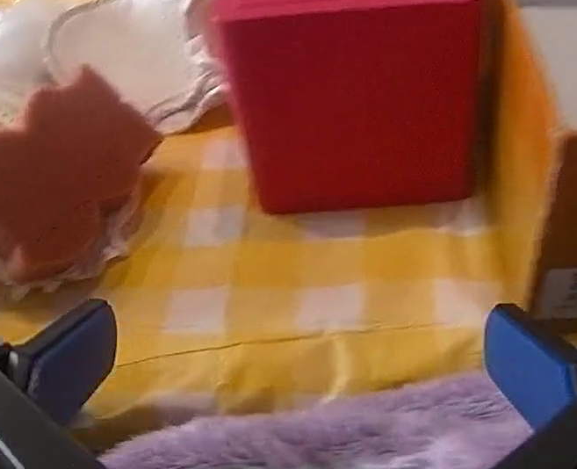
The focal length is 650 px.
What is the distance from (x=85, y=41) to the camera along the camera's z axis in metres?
0.426

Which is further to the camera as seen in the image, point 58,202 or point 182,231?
point 182,231

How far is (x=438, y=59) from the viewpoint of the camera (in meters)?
0.269

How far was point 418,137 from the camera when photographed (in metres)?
0.301

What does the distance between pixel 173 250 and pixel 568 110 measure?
243 millimetres

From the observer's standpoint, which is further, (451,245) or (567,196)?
(451,245)

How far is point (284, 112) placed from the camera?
0.962 feet

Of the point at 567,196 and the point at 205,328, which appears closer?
the point at 567,196

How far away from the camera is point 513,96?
247mm

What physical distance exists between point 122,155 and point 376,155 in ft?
0.432

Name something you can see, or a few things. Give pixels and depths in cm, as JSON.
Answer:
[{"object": "closed red cube box", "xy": [357, 55], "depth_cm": 26.9}, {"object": "brown sponge", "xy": [50, 178], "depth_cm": 30.3}, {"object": "white cloth bib", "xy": [138, 46], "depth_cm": 42.6}]

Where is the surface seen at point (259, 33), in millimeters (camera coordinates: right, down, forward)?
(-12, -83, 263)

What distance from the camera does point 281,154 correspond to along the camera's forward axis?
1.022 ft

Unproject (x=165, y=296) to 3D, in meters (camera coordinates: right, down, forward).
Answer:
(-0.059, 0.030, 0.312)

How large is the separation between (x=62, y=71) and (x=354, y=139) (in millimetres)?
208

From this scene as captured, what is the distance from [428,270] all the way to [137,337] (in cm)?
13.8

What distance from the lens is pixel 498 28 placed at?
26.3 centimetres

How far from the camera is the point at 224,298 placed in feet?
1.007
